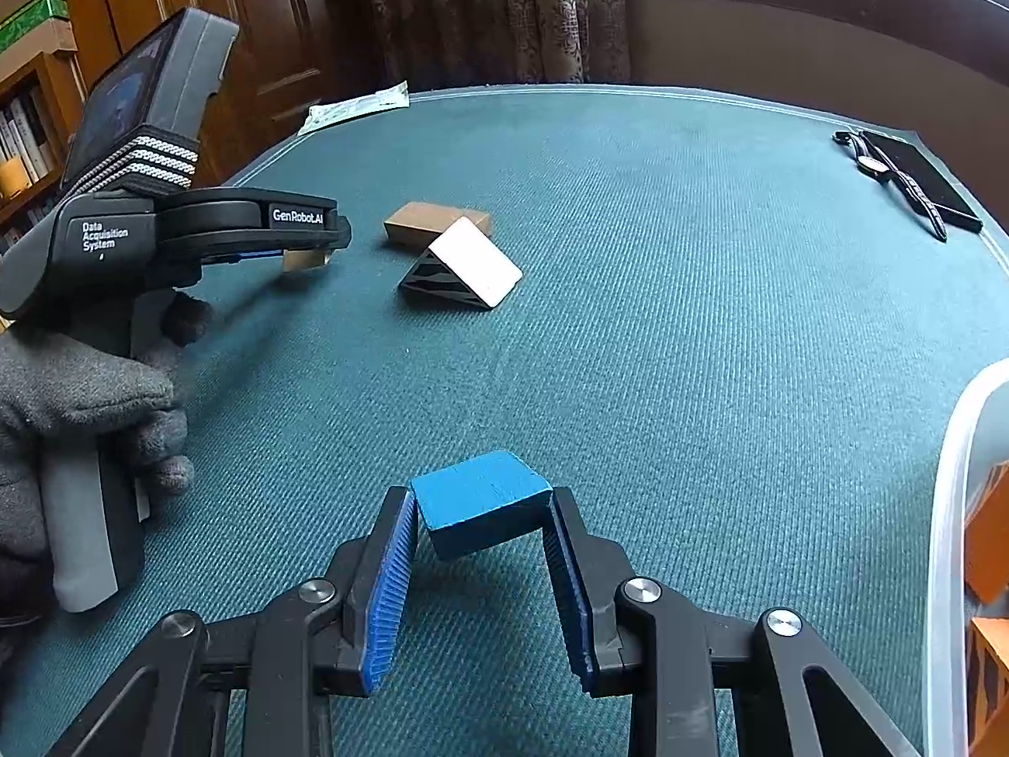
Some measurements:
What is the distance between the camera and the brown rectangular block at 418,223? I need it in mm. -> Approximately 259 millimetres
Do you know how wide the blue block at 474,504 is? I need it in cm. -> Approximately 3.1 centimetres
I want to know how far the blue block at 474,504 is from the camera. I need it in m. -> Approximately 0.113 metres
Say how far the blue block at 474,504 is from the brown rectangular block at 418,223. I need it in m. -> Approximately 0.190 metres
